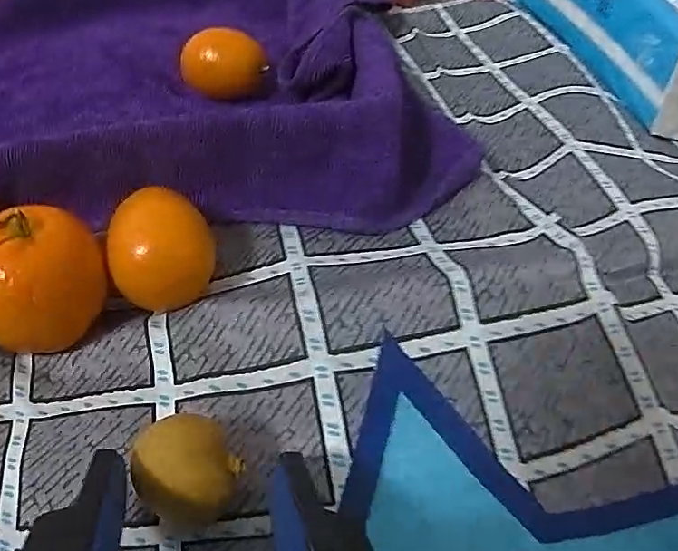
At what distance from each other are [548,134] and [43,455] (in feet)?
0.71

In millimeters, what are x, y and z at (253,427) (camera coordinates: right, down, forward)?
(-21, 38, 136)

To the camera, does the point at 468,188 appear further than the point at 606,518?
Yes

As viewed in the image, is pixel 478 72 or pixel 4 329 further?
pixel 478 72

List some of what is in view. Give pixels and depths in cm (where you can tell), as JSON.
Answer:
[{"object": "purple towel", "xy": [97, 119]}, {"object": "lone yellow-green fruit", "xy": [188, 468], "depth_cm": 10.7}, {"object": "blue tissue pack", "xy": [632, 28], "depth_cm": 22.3}]

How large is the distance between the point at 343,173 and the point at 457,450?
3.55 inches

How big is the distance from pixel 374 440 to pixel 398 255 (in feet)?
0.20

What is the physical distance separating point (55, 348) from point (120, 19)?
0.796 ft

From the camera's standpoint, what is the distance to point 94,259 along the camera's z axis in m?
0.14

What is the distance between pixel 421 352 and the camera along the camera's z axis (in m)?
0.15

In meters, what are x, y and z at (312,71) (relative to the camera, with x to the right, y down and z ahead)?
(-0.007, -0.078, 0.206)

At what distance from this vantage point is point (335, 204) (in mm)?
179

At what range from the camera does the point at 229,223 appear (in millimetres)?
182

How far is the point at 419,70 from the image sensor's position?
0.26 m

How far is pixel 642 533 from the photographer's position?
0.372 feet

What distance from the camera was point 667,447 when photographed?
0.13 m

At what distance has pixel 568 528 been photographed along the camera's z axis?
0.12m
